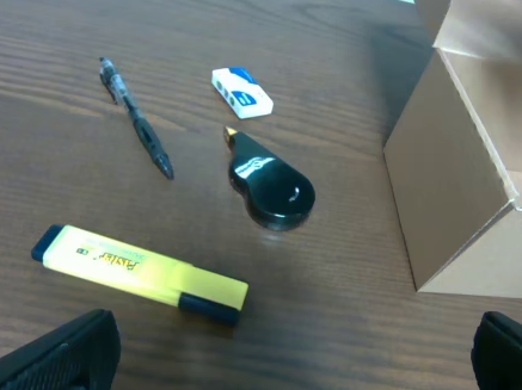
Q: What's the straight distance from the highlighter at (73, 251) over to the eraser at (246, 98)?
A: ~17.3 cm
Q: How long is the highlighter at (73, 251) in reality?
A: ~11.4 cm
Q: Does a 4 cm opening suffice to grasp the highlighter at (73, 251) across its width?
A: yep
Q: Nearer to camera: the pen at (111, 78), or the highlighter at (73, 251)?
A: the highlighter
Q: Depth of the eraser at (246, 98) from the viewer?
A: ~31.5 cm
